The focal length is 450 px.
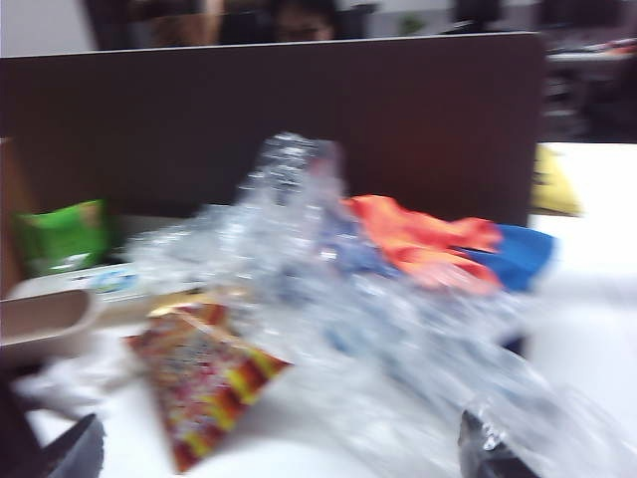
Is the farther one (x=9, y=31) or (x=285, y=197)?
(x=9, y=31)

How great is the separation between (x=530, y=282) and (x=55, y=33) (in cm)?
299.2

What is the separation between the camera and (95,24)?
2.747 metres

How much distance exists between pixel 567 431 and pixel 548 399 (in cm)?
3.2

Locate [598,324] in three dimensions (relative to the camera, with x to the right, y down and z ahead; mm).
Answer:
(358, 113, 594)

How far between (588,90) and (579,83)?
0.079m

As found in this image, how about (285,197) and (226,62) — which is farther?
(226,62)

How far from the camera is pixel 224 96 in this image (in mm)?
736

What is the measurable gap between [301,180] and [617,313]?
46.3 cm

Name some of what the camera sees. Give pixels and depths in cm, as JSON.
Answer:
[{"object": "wrapping", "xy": [328, 270], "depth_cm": 47.5}, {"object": "packet", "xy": [204, 382], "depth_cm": 46.8}]

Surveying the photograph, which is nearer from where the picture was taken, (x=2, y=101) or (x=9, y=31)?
(x=2, y=101)

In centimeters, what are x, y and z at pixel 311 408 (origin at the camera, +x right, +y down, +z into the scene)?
(-1.4, 18.7, 49.5)

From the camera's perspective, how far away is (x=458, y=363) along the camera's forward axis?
0.444 m

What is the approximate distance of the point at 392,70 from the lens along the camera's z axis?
0.652 m

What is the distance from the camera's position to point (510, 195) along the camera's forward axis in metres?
0.689

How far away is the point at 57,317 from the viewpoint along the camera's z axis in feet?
2.081

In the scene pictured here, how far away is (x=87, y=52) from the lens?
0.759 metres

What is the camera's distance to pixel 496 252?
0.582 metres
